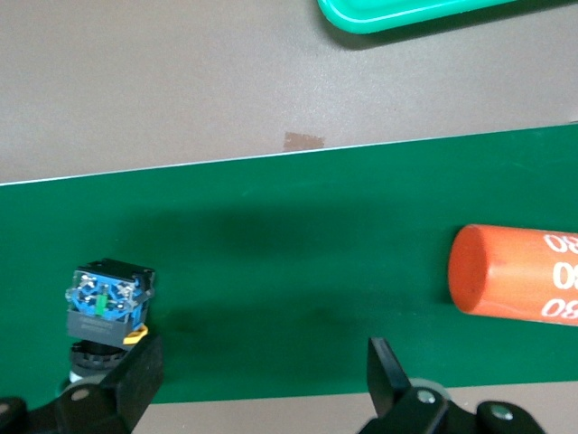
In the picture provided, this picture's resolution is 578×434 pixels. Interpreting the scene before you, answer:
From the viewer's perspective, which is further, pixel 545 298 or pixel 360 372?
pixel 360 372

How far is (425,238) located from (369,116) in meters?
0.104

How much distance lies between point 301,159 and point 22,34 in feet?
0.787

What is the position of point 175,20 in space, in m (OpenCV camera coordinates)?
(-0.084, -0.143, 0.250)

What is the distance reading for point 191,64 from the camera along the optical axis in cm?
25.5

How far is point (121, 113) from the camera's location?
0.265 metres

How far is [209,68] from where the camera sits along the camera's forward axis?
25.5 cm

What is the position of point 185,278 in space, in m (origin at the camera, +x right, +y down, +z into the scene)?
(-0.063, 0.036, 0.210)

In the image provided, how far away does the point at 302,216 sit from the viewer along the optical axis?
200 millimetres

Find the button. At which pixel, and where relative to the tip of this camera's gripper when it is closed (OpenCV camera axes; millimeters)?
(107, 303), offset (-89, -14, 25)

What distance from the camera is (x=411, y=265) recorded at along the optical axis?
0.201 meters

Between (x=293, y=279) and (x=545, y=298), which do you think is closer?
(x=545, y=298)

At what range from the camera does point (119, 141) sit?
269 mm

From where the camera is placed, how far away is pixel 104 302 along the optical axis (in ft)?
0.618

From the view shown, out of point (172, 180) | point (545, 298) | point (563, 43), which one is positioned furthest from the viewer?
point (563, 43)

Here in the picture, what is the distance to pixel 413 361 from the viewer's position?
0.210 m

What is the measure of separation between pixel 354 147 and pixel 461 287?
0.311ft

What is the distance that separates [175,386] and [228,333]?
51 mm
